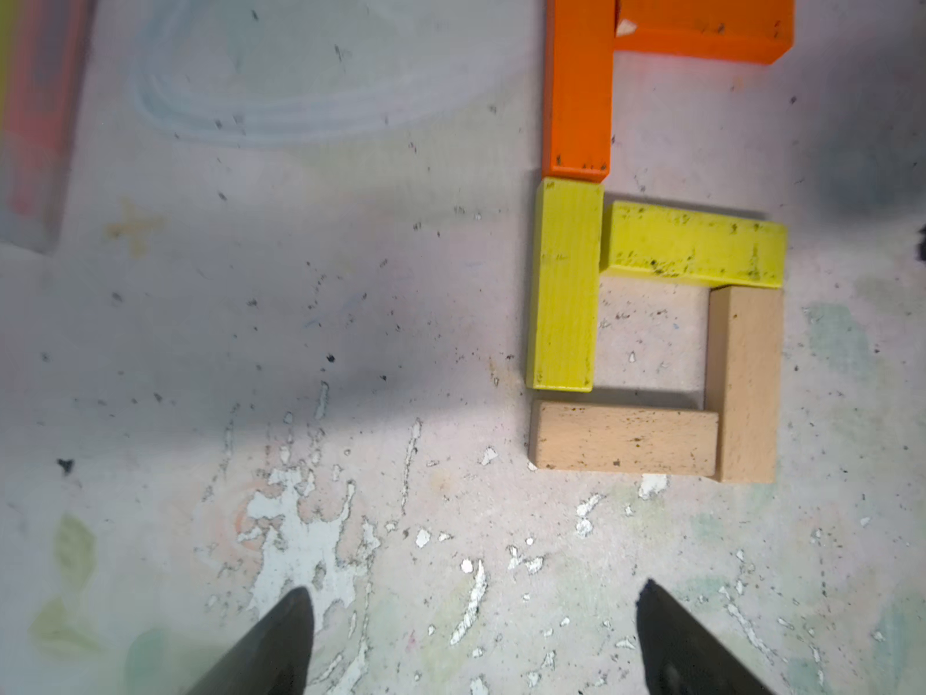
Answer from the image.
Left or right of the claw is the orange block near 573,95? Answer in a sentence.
To reach the orange block near 573,95, the hand has to go right.
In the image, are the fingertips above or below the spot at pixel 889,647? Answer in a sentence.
In the image, the fingertips are above the spot at pixel 889,647.
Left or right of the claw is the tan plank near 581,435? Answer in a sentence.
To reach the tan plank near 581,435, the hand has to go right.
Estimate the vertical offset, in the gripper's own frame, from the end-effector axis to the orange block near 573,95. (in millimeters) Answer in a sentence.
The up/down offset of the orange block near 573,95 from the tool axis, in the gripper frame, is 112 mm up.
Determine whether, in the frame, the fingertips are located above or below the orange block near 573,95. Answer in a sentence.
In the frame, the fingertips are below the orange block near 573,95.
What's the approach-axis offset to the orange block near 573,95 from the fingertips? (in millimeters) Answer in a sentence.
Only counting the approach direction, the orange block near 573,95 is forward of the fingertip plane by 145 mm.
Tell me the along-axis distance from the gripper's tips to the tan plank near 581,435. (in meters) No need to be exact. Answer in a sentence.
Projected onto the approach axis, the distance from the fingertips to the tan plank near 581,435 comes to 0.08 m.
